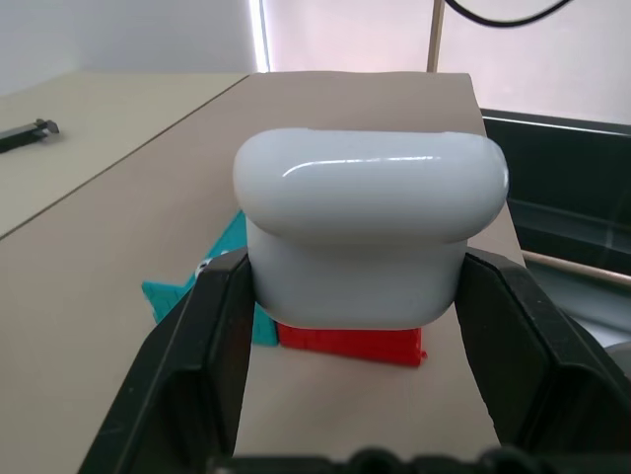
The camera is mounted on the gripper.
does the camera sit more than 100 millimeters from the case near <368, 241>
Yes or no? no
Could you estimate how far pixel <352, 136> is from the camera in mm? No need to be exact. About 72 millimeters from the camera.
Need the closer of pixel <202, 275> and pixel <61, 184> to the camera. Pixel <202, 275>.
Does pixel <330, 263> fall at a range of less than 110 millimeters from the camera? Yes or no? yes
